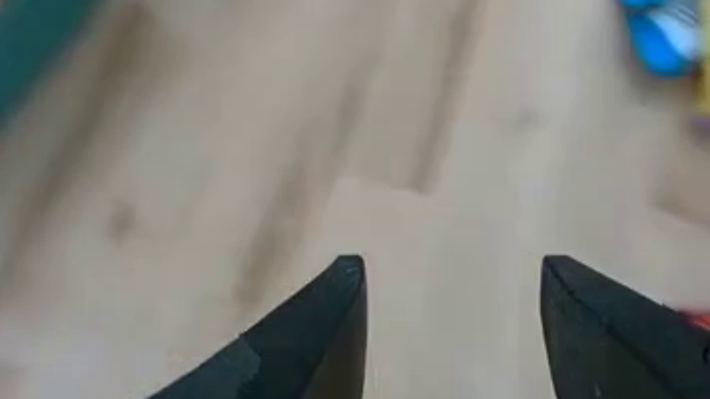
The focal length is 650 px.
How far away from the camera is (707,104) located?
0.825 feet

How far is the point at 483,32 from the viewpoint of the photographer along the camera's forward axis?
0.983 feet

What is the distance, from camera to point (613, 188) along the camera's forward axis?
0.259m

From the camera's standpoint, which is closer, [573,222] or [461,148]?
[573,222]

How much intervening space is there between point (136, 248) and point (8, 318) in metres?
0.058

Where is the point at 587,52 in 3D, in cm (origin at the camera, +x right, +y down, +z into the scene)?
(10.7, -6.7, 28.7)

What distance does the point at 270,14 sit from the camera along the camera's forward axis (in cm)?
32.4

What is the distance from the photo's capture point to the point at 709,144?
26.0 cm

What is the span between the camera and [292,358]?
0.070 metres

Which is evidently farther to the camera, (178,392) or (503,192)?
(503,192)

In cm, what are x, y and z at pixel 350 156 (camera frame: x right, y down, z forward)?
(-0.2, -1.9, 28.5)

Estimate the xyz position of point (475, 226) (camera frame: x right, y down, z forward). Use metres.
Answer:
(0.050, 0.011, 0.263)

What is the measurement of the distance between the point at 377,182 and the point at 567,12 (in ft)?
0.405

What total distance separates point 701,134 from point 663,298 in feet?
0.246

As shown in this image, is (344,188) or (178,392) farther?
(344,188)

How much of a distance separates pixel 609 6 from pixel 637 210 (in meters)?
0.104

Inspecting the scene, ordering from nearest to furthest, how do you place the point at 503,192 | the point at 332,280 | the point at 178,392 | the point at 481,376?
the point at 178,392
the point at 332,280
the point at 481,376
the point at 503,192

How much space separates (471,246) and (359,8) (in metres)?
0.135

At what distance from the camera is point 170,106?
311 millimetres

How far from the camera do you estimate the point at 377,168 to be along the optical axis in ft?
0.919

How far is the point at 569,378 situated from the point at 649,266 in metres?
0.175

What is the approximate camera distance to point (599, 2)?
0.296 meters

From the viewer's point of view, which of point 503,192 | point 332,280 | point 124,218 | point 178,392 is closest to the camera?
point 178,392
